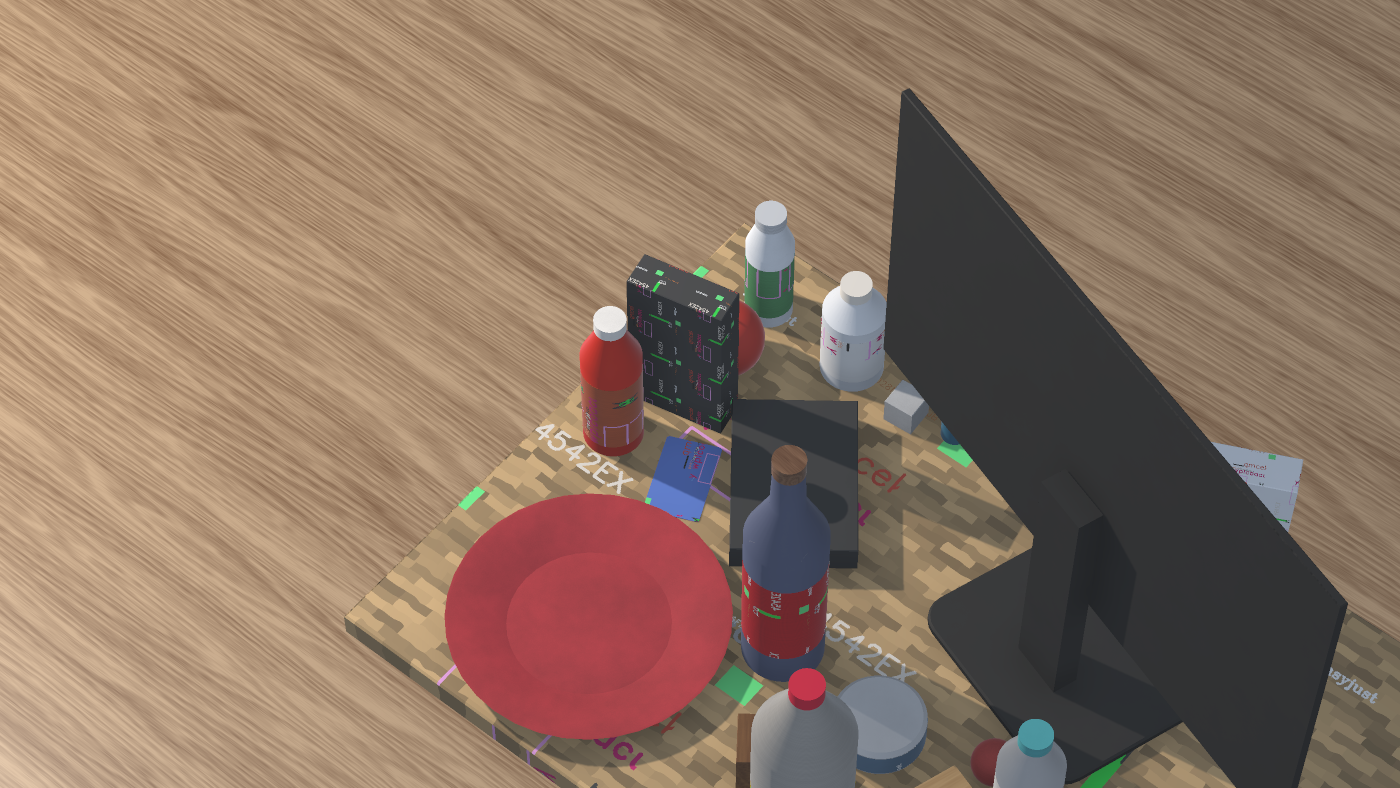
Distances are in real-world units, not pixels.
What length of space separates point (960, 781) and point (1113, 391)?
0.442m

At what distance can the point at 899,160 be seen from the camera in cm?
311.6

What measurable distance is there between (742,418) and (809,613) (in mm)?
277

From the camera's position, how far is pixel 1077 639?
127.02 inches

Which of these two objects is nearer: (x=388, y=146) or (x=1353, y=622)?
(x=1353, y=622)

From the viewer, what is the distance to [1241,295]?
14.446 ft

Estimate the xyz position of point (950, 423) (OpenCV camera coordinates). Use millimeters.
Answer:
(224, 26, 3283)

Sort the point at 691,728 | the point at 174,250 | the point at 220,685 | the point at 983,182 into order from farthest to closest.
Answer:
the point at 174,250
the point at 220,685
the point at 691,728
the point at 983,182

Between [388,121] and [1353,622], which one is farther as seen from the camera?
[388,121]

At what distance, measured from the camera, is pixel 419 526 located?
421.3 cm

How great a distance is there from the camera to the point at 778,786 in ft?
9.836

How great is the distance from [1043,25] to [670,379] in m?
1.384

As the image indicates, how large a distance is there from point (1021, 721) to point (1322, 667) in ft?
1.583

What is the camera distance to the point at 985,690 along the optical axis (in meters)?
3.284

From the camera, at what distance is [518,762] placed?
403.6 centimetres

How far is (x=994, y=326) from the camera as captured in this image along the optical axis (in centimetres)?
309.6

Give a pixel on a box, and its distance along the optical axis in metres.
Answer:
(826, 465), 3.398 metres

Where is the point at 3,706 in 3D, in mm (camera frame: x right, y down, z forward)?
(-774, 347, 4077)
